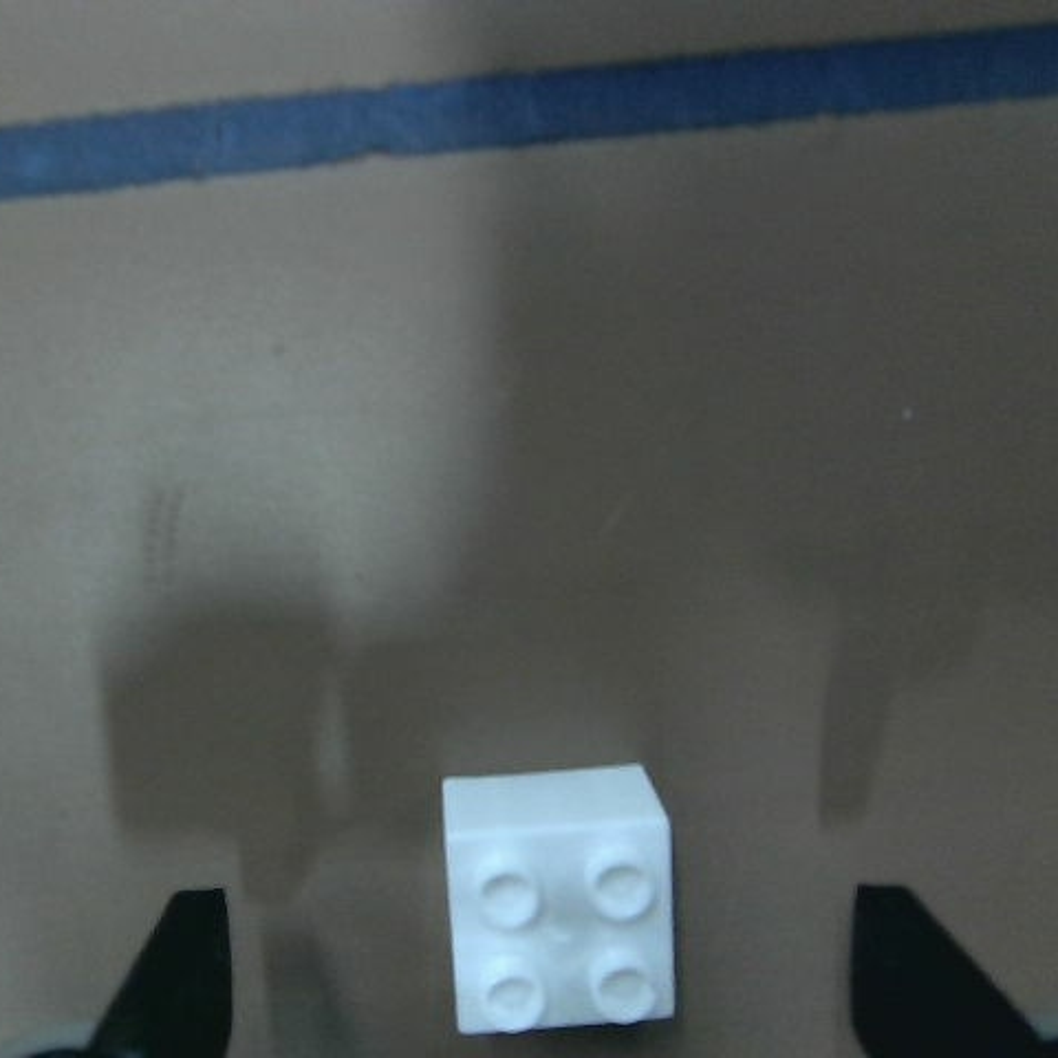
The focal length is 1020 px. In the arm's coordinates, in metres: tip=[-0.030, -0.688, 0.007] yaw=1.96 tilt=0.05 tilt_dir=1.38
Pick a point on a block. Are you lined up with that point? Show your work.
Block: at (554, 880)
Where the gripper would land: (545, 899)
Offset right in the image ~ 0.000 m
Offset up in the image ~ 0.006 m
Image right, in the arm's axes = (cos(yaw), sin(yaw)) = (cos(1.96), sin(1.96)) = (-0.379, 0.925)
Image up, in the arm's axes = (-sin(yaw), cos(yaw)) = (-0.925, -0.379)
Move = offset right * image right + offset up * image up = 0.000 * (-0.379, 0.925) + 0.006 * (-0.925, -0.379) = (-0.006, -0.002) m
Goal = tip + move = (-0.030, -0.688) + (-0.006, -0.002) = (-0.036, -0.690) m
Length of the move = sqrt((-0.006)**2 + (-0.002)**2) = 0.006 m
Lined up (within 0.02 m)? 0.006 < 0.02, so yes
